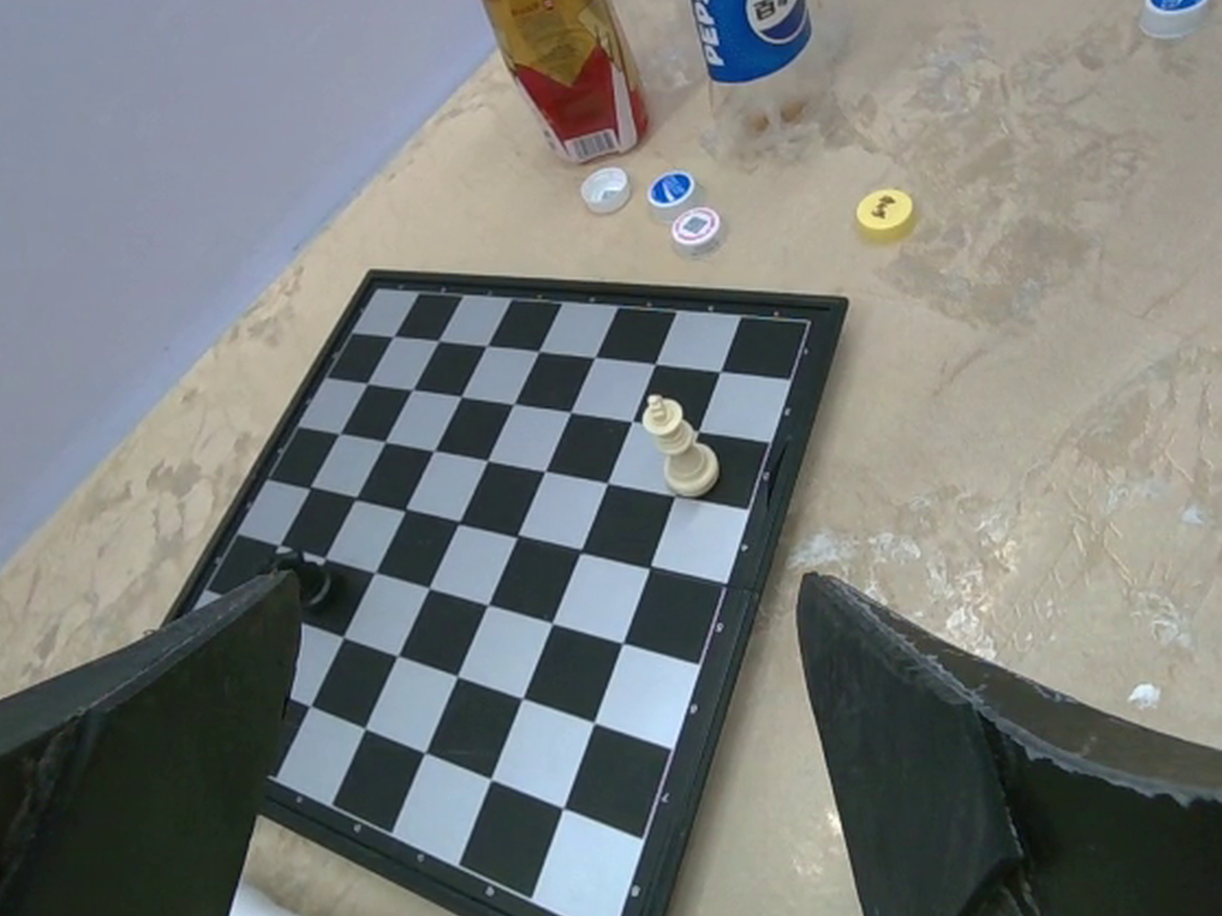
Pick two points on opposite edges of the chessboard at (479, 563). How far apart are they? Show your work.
True size ≈ 31.4 cm
Endpoints: (386, 876), (564, 283)
Size in pixels = √((564 - 386)² + (876 - 283)²) = 619 px
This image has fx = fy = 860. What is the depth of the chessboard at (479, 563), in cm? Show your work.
Depth = focal length · true size / size in pixels = 860 · 31.4 / 619 = 43.6 cm
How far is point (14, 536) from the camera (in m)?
0.601
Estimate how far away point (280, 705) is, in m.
0.138
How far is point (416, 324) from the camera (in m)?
0.522
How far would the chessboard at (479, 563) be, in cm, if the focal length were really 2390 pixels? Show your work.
Depth = focal length · true size / size in pixels = 2390 · 31.4 / 619 = 121.2 cm
